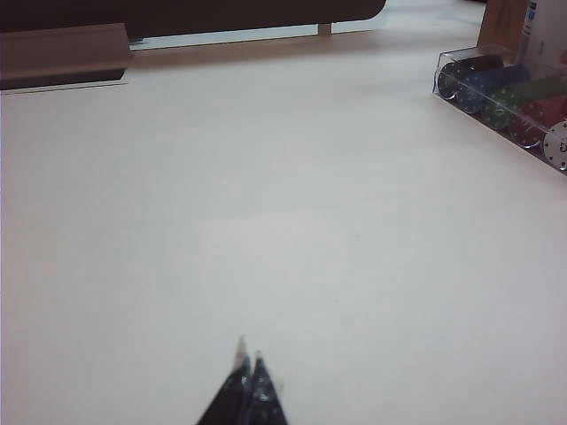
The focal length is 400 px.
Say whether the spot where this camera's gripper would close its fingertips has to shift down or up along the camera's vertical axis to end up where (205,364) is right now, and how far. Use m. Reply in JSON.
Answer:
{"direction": "down", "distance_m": 0.047}

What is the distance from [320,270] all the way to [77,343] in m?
0.154

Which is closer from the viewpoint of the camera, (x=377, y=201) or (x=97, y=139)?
(x=377, y=201)

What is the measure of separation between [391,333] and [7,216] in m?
0.319

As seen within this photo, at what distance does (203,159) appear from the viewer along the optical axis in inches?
15.60

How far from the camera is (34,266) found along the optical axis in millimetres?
289

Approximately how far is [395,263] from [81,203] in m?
0.265

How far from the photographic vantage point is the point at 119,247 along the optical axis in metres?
0.301

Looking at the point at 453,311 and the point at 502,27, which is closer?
the point at 453,311

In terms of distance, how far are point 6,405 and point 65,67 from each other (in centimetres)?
57.5

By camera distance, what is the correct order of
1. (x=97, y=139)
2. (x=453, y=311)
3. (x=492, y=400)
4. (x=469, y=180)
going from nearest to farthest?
(x=492, y=400) < (x=453, y=311) < (x=469, y=180) < (x=97, y=139)

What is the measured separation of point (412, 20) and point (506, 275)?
632 millimetres

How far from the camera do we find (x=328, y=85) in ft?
1.735

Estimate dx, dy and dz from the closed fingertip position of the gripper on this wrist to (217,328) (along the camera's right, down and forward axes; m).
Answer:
(-0.033, 0.033, 0.144)

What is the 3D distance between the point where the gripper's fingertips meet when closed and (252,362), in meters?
0.135

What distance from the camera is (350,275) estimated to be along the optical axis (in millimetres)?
268

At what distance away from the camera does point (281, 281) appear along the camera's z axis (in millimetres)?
267

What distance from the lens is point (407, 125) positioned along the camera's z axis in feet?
1.414

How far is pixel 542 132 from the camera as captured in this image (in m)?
0.356

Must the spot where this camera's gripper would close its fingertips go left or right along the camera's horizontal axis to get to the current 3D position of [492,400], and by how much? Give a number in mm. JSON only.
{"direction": "right", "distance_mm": 109}

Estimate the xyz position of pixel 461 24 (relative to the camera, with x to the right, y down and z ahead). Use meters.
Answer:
(0.305, -0.331, 0.717)

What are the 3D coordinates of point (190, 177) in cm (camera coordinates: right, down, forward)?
(-9.1, -3.1, 37.1)

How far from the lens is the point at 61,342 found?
23.8cm

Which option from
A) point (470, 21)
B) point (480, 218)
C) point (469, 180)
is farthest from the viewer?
point (470, 21)

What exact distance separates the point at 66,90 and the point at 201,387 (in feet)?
1.648

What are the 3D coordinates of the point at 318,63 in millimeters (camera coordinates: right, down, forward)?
(44, -218, 596)

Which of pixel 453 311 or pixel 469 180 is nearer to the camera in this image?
pixel 453 311
